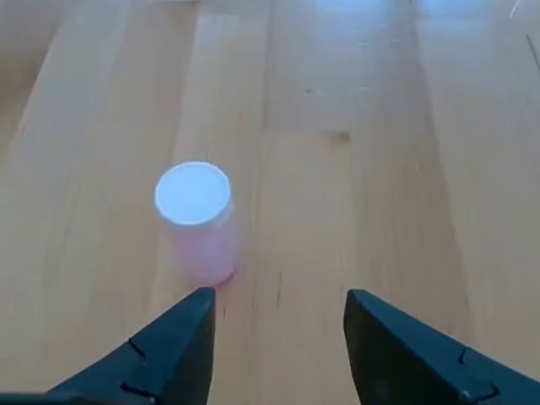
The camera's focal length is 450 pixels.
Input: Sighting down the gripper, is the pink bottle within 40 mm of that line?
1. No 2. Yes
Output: 2
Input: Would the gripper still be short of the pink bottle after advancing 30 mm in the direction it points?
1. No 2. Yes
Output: 2
